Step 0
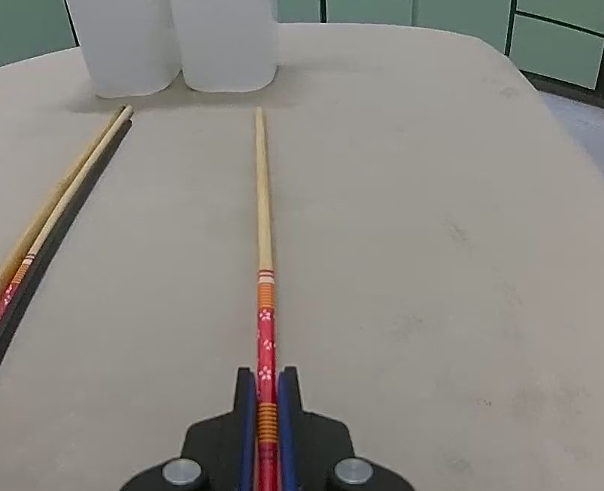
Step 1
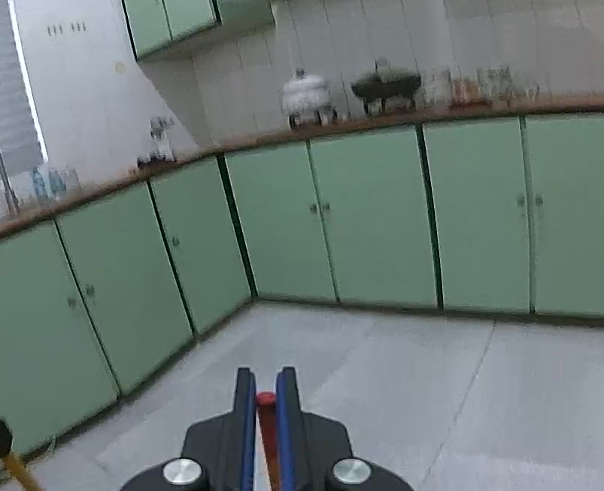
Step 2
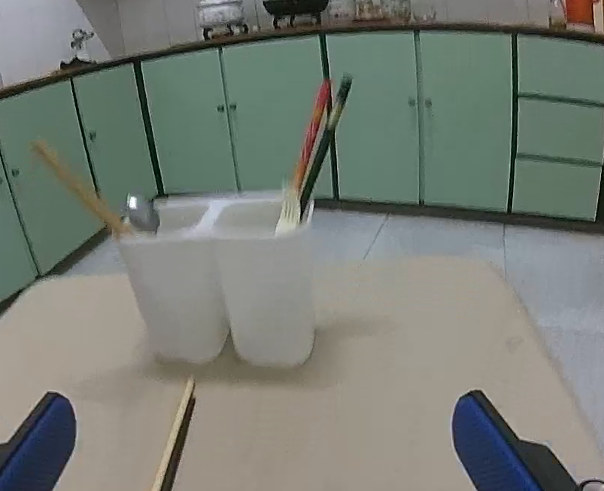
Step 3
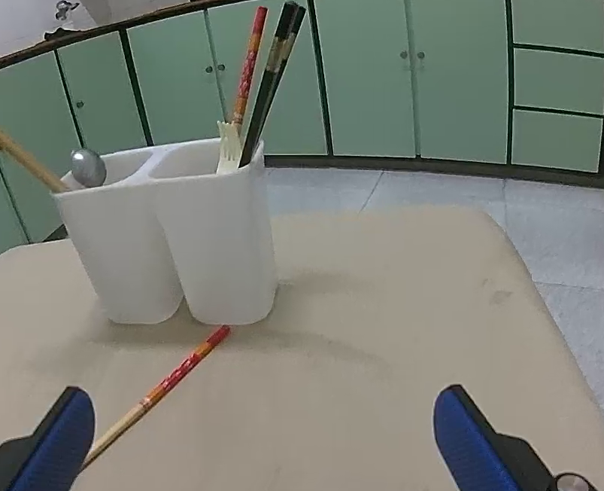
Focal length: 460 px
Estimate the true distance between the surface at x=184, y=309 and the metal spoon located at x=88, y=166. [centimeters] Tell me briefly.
roughly 13.8 cm
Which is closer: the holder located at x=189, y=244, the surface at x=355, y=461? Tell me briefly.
The surface at x=355, y=461.
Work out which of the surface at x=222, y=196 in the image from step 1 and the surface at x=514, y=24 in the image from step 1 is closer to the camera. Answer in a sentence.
It's the surface at x=514, y=24 in the image from step 1.
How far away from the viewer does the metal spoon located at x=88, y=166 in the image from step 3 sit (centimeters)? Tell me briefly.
About 33.1 cm.
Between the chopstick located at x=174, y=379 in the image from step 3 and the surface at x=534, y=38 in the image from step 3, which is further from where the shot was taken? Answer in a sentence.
The surface at x=534, y=38 in the image from step 3 is deeper.
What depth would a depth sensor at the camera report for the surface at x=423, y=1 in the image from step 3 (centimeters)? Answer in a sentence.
The camera is 143.4 cm from the surface at x=423, y=1 in the image from step 3.
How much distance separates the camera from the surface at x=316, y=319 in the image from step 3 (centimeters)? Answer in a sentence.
I'd say 33.0 cm.
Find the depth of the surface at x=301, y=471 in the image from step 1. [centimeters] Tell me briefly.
Roughly 8.3 cm from the viewpoint.
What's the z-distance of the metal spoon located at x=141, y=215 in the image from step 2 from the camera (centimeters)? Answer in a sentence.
The metal spoon located at x=141, y=215 in the image from step 2 sits about 36.9 cm away.
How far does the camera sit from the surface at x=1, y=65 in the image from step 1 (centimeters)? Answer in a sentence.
That's 164.2 cm.
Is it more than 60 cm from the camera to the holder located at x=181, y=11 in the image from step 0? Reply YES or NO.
NO
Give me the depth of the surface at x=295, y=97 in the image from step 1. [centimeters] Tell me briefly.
Maybe 195.0 cm.
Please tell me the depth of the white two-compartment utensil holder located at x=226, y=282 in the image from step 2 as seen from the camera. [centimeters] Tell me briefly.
About 34.0 cm from the camera.
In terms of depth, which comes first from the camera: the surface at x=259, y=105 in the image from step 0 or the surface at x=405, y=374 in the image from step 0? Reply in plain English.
Going with the surface at x=405, y=374 in the image from step 0.
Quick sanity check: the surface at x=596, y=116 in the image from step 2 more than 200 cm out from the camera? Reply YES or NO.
NO
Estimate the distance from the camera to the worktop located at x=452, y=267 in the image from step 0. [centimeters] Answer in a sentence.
It's roughly 17.7 cm from the lens.
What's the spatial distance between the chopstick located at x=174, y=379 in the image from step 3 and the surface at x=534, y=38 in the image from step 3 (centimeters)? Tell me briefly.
About 161.5 cm apart.
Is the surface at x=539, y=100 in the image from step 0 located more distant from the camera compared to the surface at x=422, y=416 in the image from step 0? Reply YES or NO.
YES
